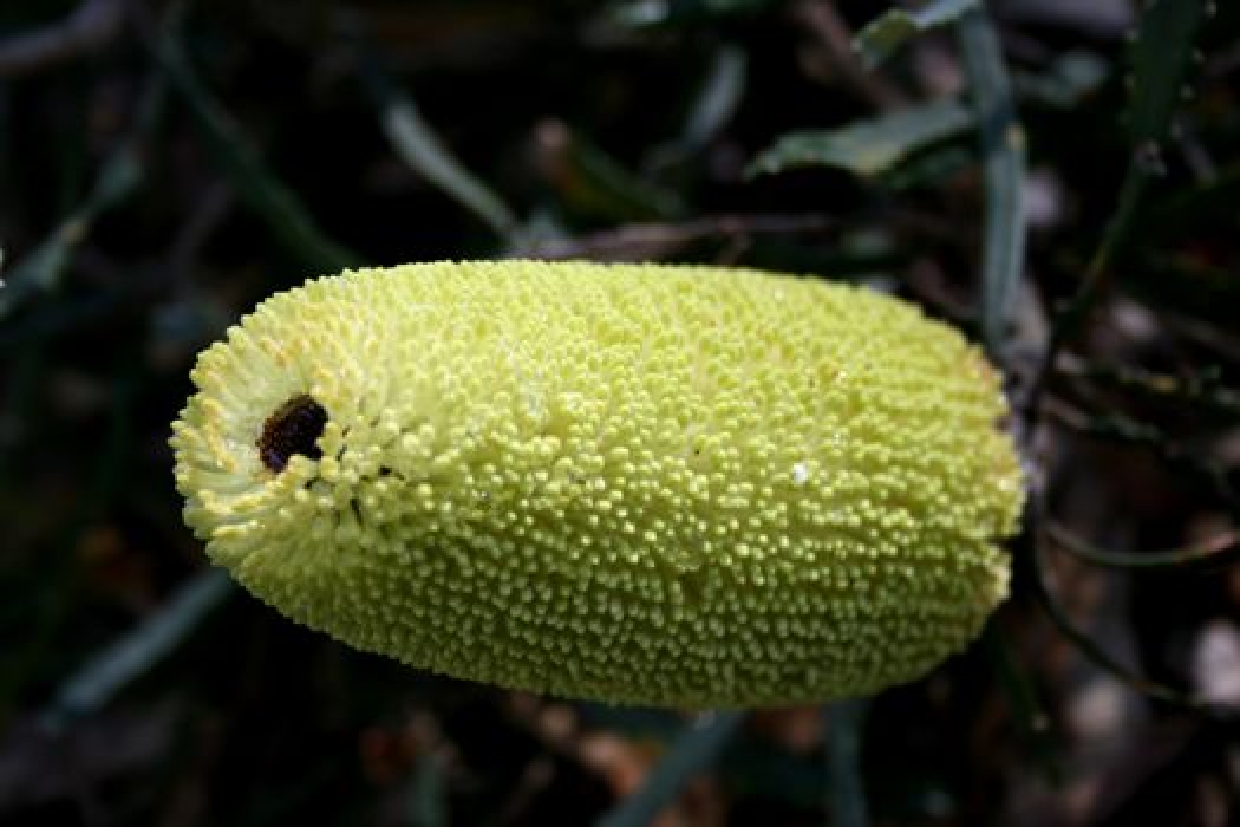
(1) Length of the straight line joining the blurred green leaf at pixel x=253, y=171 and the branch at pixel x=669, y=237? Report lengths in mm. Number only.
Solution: 81
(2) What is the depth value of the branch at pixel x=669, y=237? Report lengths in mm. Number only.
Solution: 436
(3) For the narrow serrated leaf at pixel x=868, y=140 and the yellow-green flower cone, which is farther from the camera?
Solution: narrow serrated leaf
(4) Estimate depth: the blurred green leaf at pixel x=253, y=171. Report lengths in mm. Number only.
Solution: 465
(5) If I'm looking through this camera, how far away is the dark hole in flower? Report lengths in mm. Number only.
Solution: 309
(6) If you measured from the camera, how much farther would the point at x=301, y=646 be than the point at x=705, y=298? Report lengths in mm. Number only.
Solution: 196
